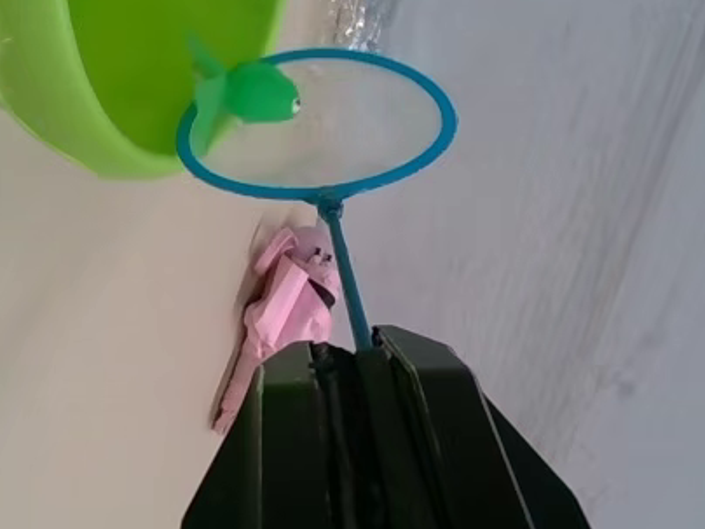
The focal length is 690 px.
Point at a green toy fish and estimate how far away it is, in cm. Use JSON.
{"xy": [243, 91], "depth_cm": 19.5}
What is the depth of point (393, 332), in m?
0.087
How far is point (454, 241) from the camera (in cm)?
68.3
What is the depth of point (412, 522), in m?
0.062
